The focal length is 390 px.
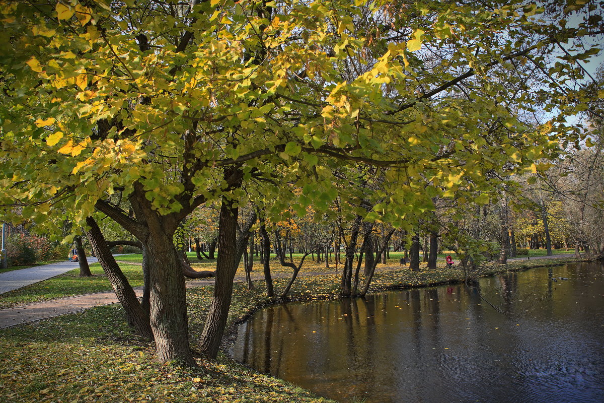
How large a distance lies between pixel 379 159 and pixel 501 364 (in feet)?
21.7

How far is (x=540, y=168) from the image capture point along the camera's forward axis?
3082 millimetres

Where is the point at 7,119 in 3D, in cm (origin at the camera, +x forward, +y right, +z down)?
(349, -264, -74)

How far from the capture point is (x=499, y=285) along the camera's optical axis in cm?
1892

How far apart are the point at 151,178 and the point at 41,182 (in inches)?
33.8

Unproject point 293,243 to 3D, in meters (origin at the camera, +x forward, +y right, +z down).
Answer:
(34.88, -0.79, 3.77)

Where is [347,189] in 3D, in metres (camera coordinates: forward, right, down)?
(4.96, 0.58, -0.16)

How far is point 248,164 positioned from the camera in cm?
413

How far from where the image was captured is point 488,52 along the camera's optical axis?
427 centimetres

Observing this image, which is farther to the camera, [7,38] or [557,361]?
[557,361]

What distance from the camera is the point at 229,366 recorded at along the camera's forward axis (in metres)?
6.40

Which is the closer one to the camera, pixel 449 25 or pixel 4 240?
pixel 449 25

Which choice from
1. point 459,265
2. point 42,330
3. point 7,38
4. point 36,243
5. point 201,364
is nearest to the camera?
point 7,38

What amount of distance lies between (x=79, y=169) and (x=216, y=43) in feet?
4.59

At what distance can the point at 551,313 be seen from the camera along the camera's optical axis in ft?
40.6

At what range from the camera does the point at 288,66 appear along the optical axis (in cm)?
311

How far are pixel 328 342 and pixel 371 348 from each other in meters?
1.09

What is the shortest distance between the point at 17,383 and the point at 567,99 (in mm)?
7076

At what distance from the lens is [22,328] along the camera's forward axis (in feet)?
24.1

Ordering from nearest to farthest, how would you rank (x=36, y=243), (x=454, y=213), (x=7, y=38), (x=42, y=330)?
1. (x=7, y=38)
2. (x=454, y=213)
3. (x=42, y=330)
4. (x=36, y=243)

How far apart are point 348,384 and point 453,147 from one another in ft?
15.5

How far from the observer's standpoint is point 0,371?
4840mm

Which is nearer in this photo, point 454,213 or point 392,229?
point 454,213
